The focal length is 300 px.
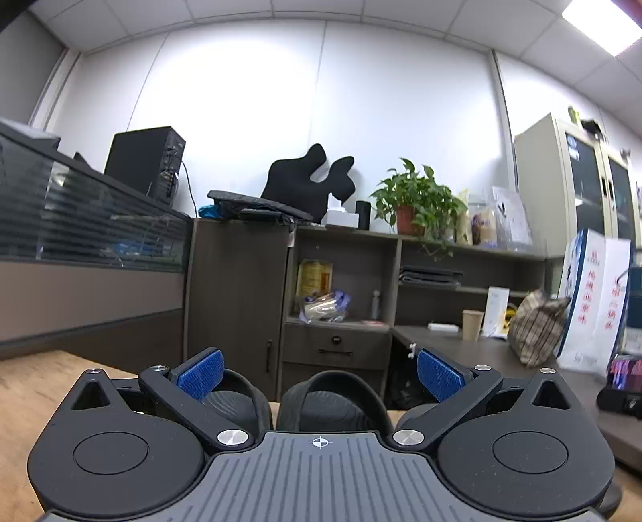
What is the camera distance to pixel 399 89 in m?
1.478

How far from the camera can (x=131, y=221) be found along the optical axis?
71.9cm

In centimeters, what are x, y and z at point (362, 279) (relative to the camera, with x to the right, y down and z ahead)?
(18.5, 0.9, 138.2)

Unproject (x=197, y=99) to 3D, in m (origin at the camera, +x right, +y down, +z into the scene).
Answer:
(-0.753, -1.069, 1.457)

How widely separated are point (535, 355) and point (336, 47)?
1924 mm

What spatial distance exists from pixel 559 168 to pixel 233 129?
5.563ft

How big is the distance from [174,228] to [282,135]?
80.1 centimetres

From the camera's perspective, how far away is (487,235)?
1.142 meters

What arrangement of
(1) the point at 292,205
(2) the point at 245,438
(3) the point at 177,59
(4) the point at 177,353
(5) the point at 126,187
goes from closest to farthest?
(2) the point at 245,438 < (5) the point at 126,187 < (4) the point at 177,353 < (1) the point at 292,205 < (3) the point at 177,59

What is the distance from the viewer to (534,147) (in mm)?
1183

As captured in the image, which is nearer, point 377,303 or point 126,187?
point 126,187

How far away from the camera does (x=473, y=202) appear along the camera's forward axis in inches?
53.66

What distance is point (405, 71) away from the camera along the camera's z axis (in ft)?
4.863

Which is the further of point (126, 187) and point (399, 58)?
point (399, 58)

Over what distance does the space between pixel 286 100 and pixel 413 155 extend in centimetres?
77.2

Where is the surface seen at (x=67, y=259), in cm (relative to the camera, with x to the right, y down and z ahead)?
(-55.0, -3.8, 47.1)

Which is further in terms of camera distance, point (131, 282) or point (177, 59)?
point (177, 59)

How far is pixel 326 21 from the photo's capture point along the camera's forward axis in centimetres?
148.1

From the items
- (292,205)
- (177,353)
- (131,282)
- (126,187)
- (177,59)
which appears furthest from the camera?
(177,59)

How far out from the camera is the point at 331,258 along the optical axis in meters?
1.384

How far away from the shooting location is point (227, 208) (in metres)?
1.095

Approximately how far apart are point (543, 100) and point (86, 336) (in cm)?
272.2

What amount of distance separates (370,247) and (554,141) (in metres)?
1.098
